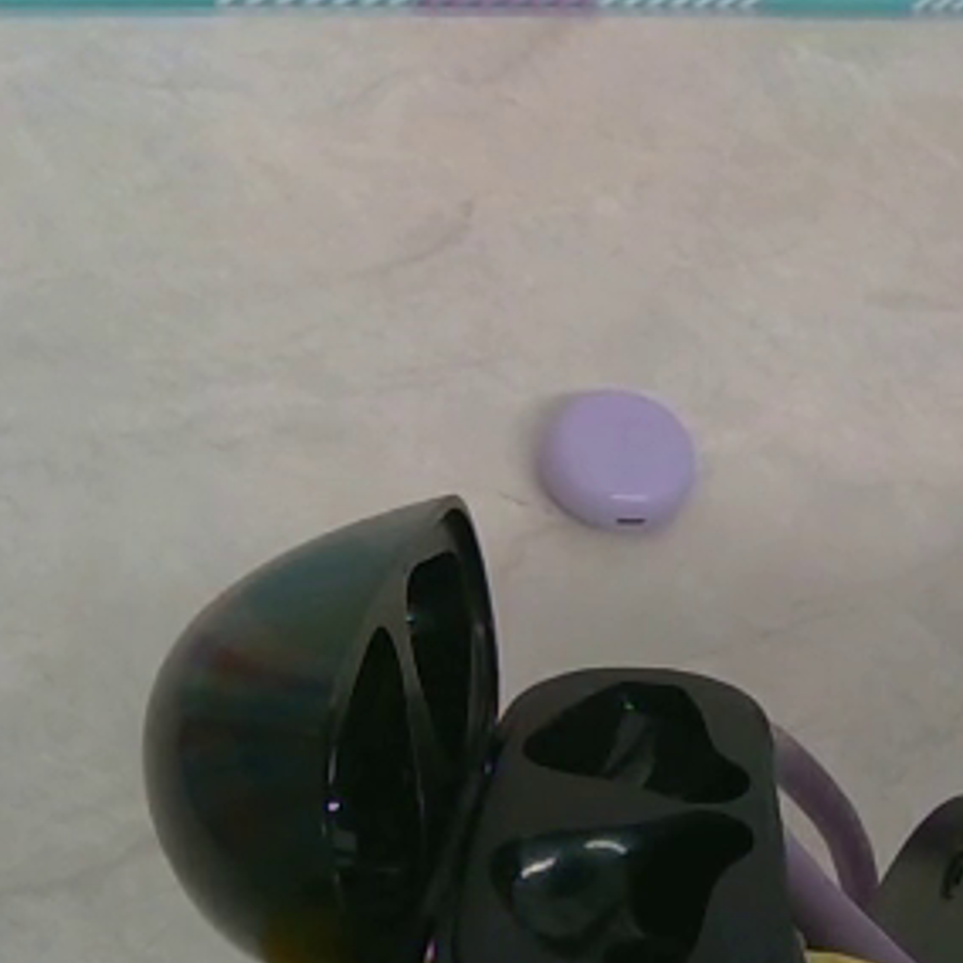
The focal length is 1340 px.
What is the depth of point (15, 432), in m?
0.395
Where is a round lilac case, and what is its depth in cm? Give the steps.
Location: (615, 456)
Opposite edges: (540, 459), (693, 459)
Size in pixels = 693 − 540 = 153 px
Real size ≈ 4.9 cm
Distance = focal length × real size ÷ size in pixels = 1340 × 4.9 ÷ 153 = 42.9 cm
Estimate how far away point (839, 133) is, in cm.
57.8
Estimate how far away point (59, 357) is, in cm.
41.6
